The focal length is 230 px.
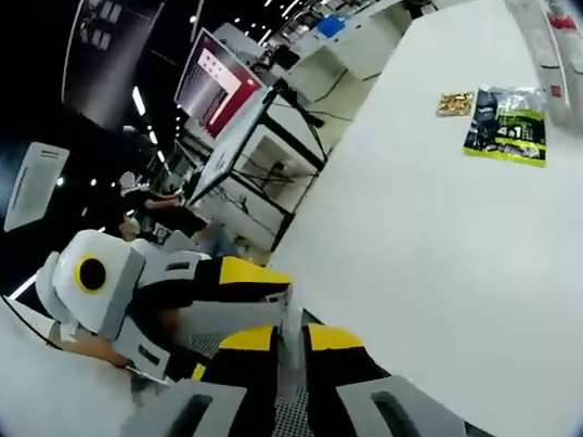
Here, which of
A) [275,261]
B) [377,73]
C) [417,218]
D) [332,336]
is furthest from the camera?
[377,73]

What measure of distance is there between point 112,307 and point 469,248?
0.314 metres

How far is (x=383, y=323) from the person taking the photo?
0.677 feet

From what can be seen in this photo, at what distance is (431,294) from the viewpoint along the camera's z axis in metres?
0.183

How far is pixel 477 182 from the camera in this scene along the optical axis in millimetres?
194

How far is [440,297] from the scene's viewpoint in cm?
17.4

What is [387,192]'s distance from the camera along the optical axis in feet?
0.997

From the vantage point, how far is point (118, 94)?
18.52 inches

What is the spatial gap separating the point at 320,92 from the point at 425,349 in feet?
12.338

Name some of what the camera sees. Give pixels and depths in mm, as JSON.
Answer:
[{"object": "screen", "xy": [221, 73], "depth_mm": 479}]

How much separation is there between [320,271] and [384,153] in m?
0.221

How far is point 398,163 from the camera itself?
12.45 inches

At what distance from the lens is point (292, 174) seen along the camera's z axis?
223.4 centimetres

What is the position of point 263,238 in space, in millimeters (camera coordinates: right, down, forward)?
(-228, 160, 1882)

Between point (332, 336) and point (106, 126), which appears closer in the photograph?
point (332, 336)

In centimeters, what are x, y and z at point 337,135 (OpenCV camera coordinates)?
(48.7, -88.7, 228.9)

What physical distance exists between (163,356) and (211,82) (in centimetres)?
63.0

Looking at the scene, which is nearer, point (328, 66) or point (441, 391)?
point (441, 391)
